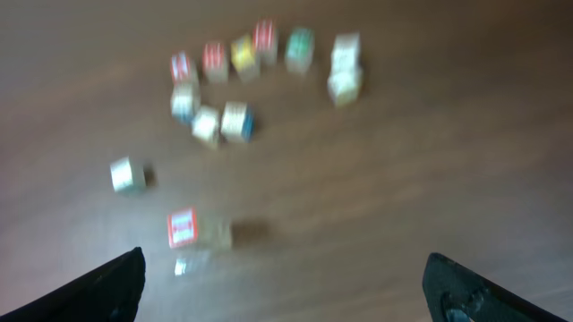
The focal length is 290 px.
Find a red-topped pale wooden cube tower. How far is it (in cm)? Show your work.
Location: (265, 35)
Edges: (253, 42), (277, 42)
Size in pixels = 277 - 253 = 24 px
Real size: about 3.5 cm
Distance from the camera = focal length * real size / size in pixels = 290 * 3.5 / 24 = 42.3 cm
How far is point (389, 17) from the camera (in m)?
0.42
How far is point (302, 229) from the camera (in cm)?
34.4
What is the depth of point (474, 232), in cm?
30.4
